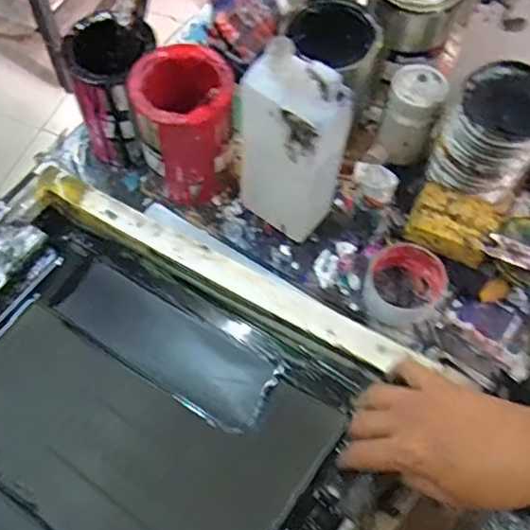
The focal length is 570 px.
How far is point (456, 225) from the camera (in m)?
0.653
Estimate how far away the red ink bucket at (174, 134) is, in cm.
67.1
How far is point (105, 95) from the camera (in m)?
0.660
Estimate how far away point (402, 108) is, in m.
0.653
